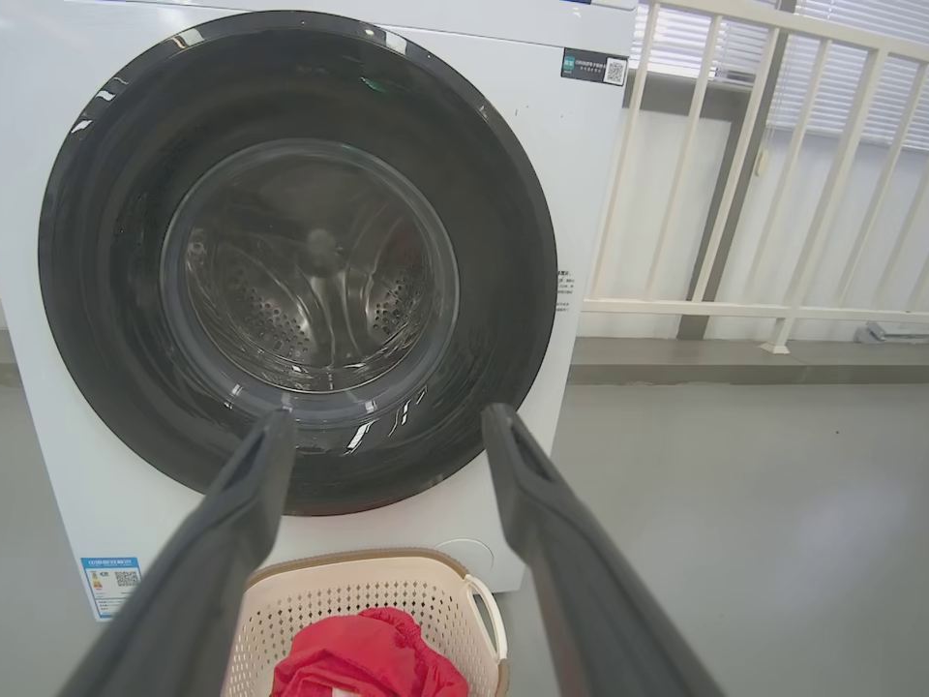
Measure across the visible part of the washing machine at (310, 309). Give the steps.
Physical size ≈ 60.1 cm
Edges: (4, 309), (578, 309)
Apparent size = 578 − 4 = 574 px
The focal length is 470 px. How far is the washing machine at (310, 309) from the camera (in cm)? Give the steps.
Depth = focal length × physical size ÷ apparent size = 470 × 60.1 ÷ 574 = 49.2 cm
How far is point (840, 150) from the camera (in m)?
1.49
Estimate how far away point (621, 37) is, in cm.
44.2
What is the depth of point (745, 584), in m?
0.80
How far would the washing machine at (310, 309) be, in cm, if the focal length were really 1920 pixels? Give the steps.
Depth = focal length × physical size ÷ apparent size = 1920 × 60.1 ÷ 574 = 201.0 cm
